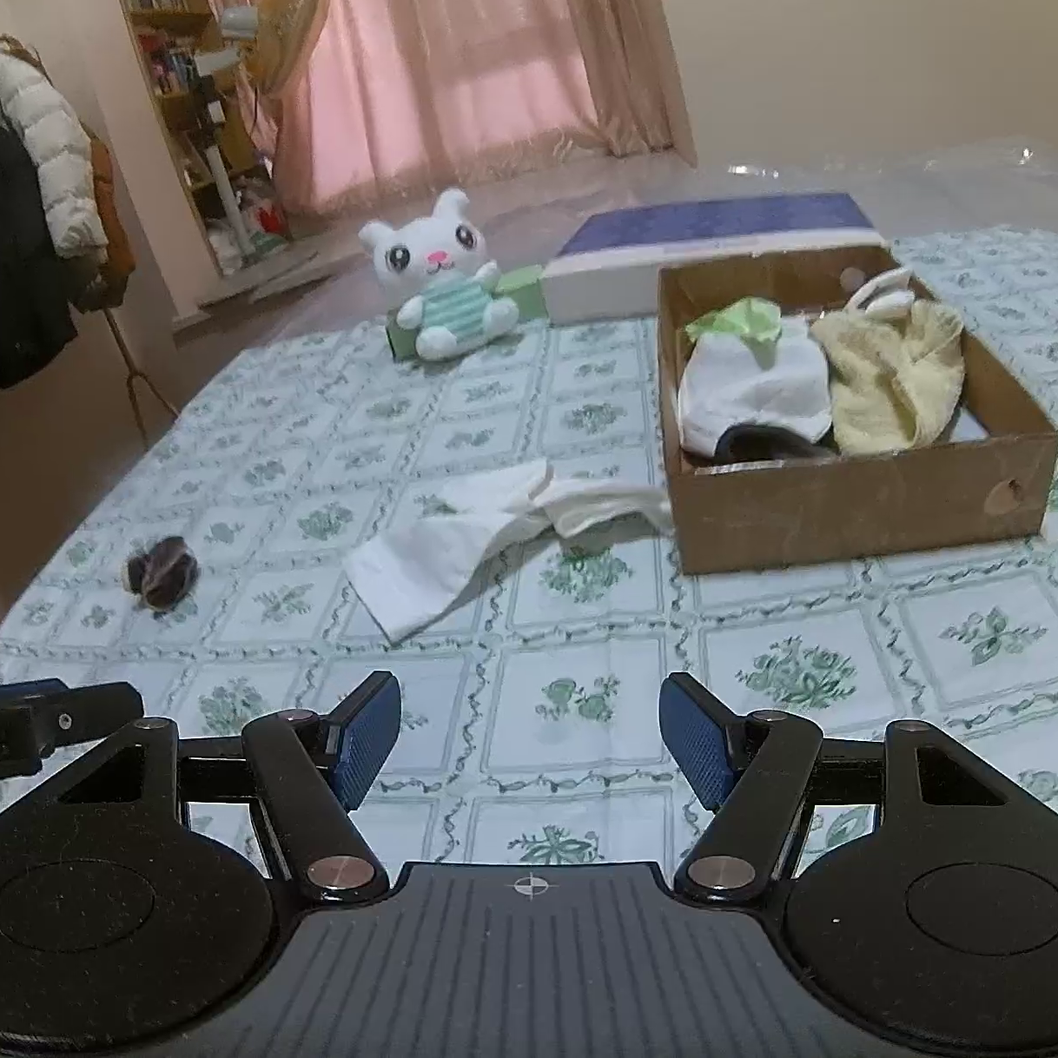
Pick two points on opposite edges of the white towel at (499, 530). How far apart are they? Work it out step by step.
Real size ≈ 17.2 cm
Edge pixels: (354, 589), (618, 482)
Apparent size = √((618 - 354)² + (589 - 482)²) = 285 px
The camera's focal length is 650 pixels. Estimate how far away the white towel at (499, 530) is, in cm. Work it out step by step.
Distance = focal length · real size / apparent size = 650 · 17.2 / 285 = 39.2 cm
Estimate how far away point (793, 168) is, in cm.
109.7
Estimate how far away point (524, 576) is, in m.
0.370
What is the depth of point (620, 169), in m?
1.567
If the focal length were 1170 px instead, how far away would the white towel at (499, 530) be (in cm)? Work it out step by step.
Distance = focal length · real size / apparent size = 1170 · 17.2 / 285 = 70.6 cm
